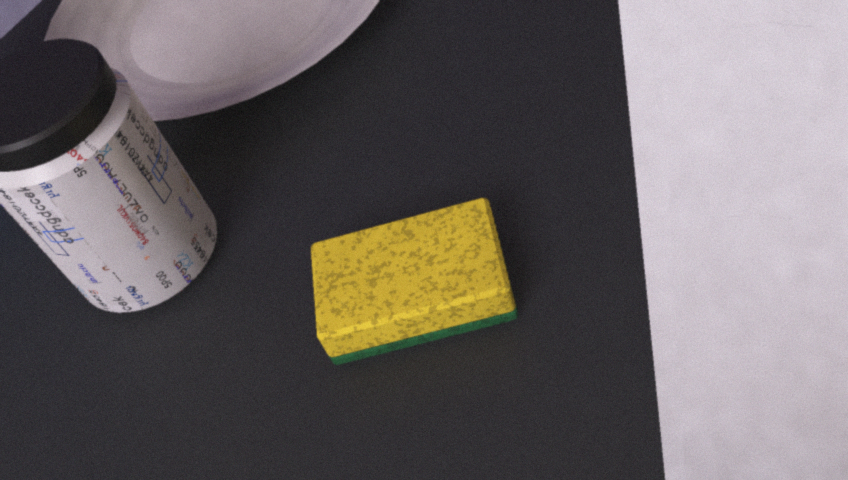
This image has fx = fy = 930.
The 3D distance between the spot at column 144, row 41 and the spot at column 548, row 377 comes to 0.385 m.
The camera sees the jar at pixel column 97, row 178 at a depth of 0.407 m.
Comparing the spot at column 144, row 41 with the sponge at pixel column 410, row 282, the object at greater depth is the spot at column 144, row 41.
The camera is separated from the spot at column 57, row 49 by 0.422 m.
